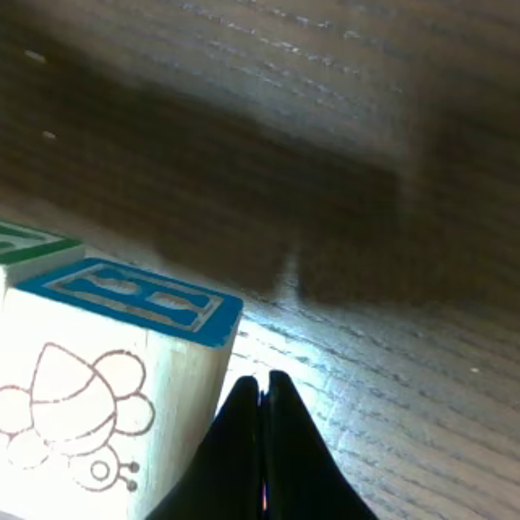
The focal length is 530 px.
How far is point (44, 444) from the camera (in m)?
0.07
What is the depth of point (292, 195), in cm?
10.9
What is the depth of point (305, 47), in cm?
10.2
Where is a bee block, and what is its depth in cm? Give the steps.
Location: (117, 340)
Edges: (0, 372), (207, 424)
Size in pixels = √((207 − 0)² + (424 − 372)²) = 213 px
Actual size ≈ 3.0 cm
Depth = focal length × actual size / size in pixels = 530 × 3.0 / 213 = 7.5 cm
